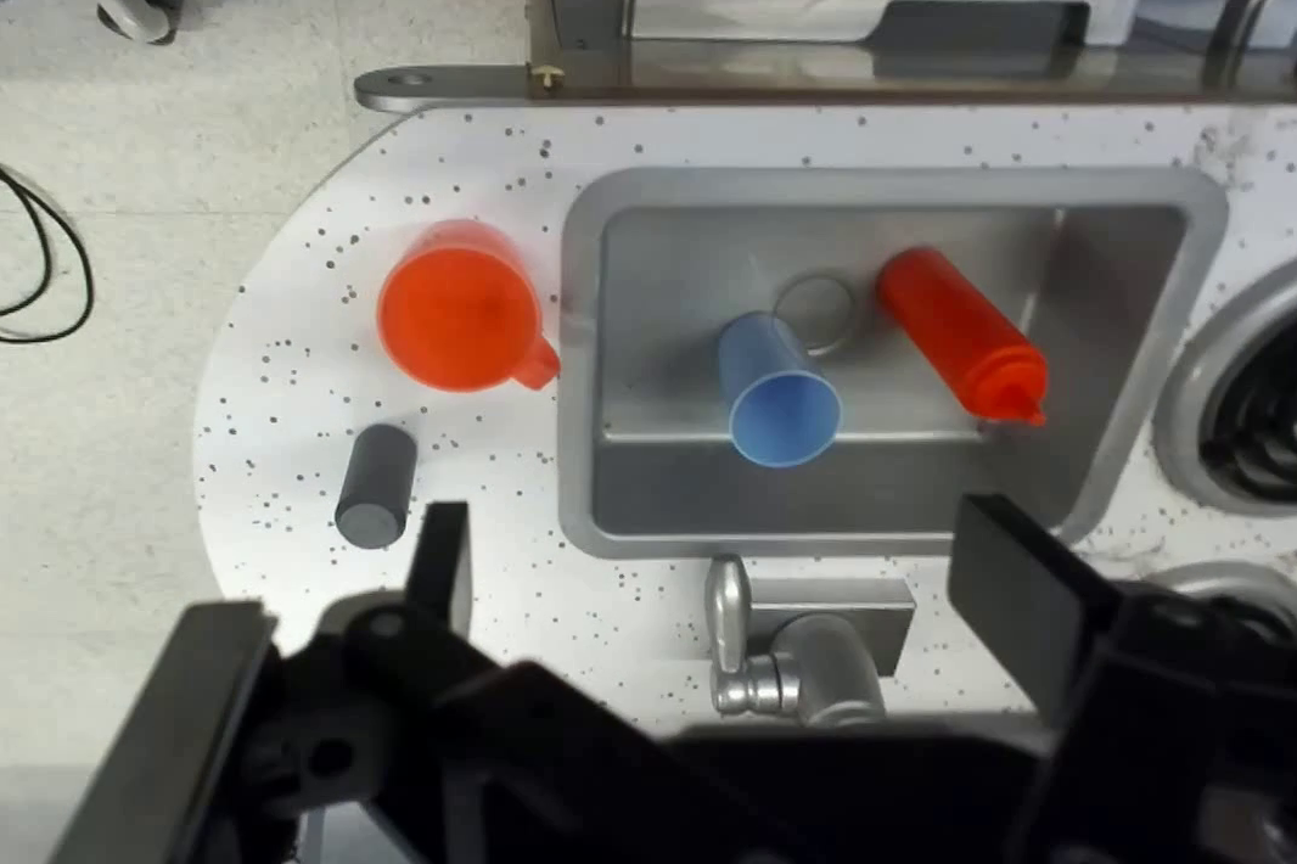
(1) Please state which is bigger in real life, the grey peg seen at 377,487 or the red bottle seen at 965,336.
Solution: red bottle
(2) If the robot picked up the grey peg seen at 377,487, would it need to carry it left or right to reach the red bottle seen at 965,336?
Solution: right
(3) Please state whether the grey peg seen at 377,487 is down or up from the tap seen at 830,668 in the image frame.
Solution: up
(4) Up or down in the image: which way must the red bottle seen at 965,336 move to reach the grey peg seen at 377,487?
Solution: down
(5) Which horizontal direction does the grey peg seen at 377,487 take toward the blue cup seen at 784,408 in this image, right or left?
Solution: right
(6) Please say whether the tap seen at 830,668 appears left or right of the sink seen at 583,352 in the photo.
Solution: right
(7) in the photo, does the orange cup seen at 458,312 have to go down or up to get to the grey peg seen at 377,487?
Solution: down
